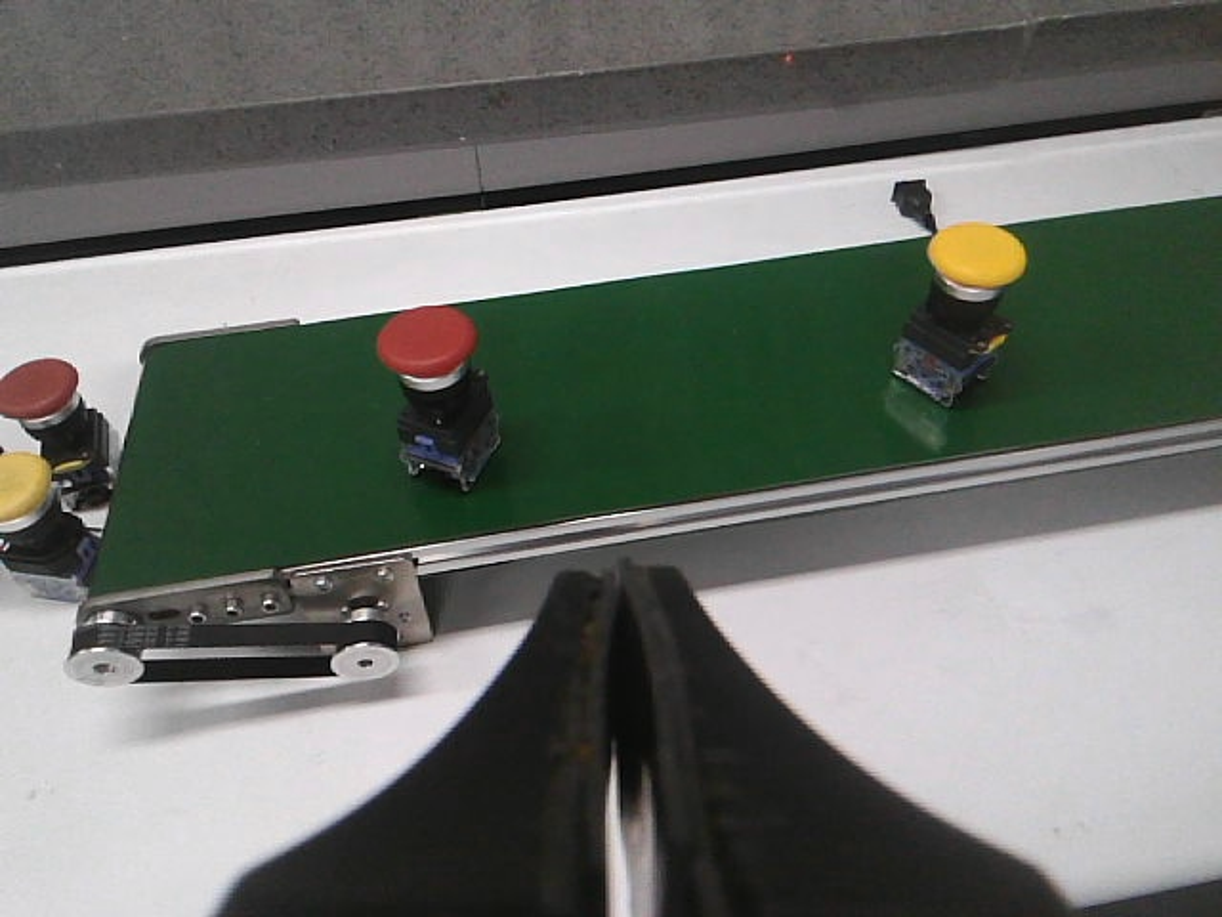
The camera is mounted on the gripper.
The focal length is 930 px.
Input: If a visual-servo error is the green conveyor belt seen at <669, 390>'s pixel position minus the yellow button seen at <969, 253>'s, does the x part of that error point right or left? Format: JSON
Output: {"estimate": "left"}
Input: Camera's view: is leftward or rightward the way to push the red button seen at <426, 342> so it ends up touching the yellow button seen at <969, 253>? Format: JSON
Output: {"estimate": "rightward"}
Input: To shift the view from the green conveyor belt seen at <669, 390> toward the red button seen at <426, 342>, should the camera pan left or right? Format: JSON
Output: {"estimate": "left"}
